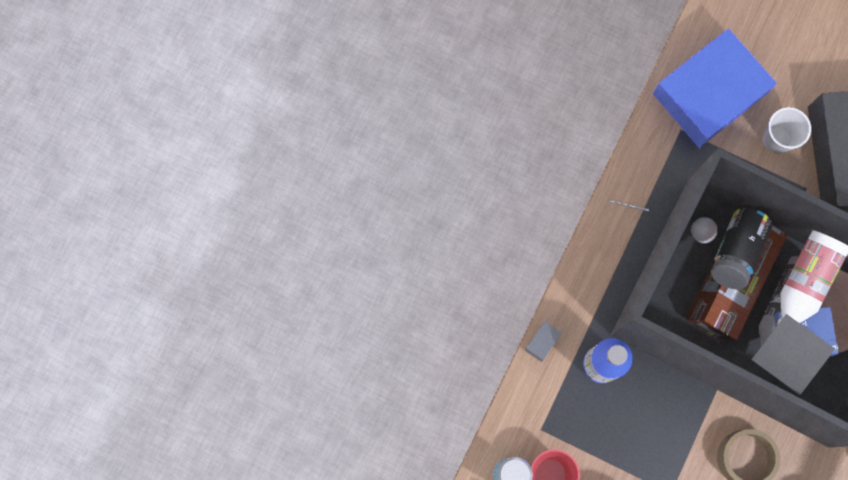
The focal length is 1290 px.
- distance from camera to point (x=780, y=195): 2.02 m
- the ball at (x=704, y=230) depth value: 2.14 m
- the bottle at (x=812, y=276) vs point (x=457, y=442) nearer camera: The bottle at (x=812, y=276)
- nearer item, the tile at (x=793, y=354) vs point (x=378, y=160): The tile at (x=793, y=354)
- depth at point (x=645, y=69): 3.10 m
